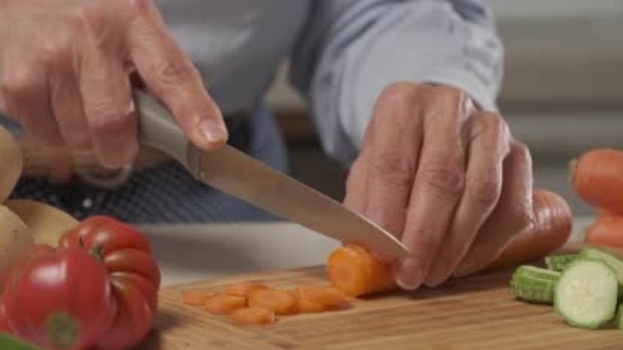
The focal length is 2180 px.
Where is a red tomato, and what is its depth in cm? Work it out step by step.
Location: (122, 279)
Edge pixels: (105, 217), (138, 344)
Apparent size = √((138 - 105)² + (344 - 217)²) = 131 px
Real size ≈ 6.5 cm
Distance = focal length × real size / apparent size = 2180 × 6.5 / 131 = 108.2 cm
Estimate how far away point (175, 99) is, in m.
1.142
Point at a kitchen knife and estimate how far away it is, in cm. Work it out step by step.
Location: (261, 184)
Edge pixels: (137, 111), (403, 256)
Apparent size = √((403 - 137)² + (256 - 111)²) = 303 px
Real size ≈ 16.2 cm
Distance = focal length × real size / apparent size = 2180 × 16.2 / 303 = 116.6 cm
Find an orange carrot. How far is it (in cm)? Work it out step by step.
Location: (519, 250)
Edge pixels: (331, 281), (570, 223)
Apparent size = √((570 - 331)² + (281 - 223)²) = 246 px
Real size ≈ 14.1 cm
Distance = focal length × real size / apparent size = 2180 × 14.1 / 246 = 125.0 cm
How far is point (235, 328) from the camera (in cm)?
109.0
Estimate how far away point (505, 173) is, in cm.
122.5
